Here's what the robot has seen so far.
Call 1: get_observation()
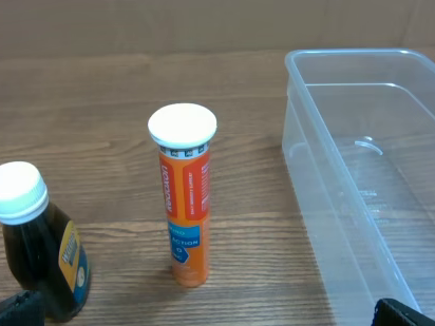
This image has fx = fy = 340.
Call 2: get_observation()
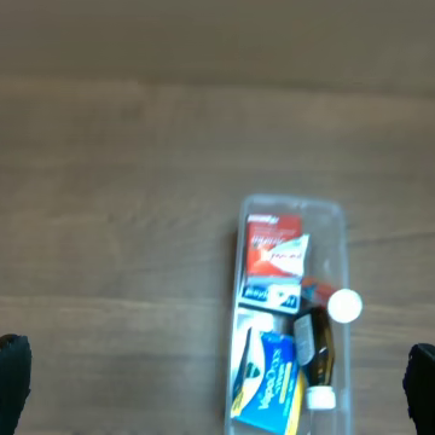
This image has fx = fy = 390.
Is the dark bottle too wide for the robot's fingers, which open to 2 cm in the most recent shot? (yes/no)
yes
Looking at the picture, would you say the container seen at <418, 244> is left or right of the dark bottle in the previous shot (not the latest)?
right
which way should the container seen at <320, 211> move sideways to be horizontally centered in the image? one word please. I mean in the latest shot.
left
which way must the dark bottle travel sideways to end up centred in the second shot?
left
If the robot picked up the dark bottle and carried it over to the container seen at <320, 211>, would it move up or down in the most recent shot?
up
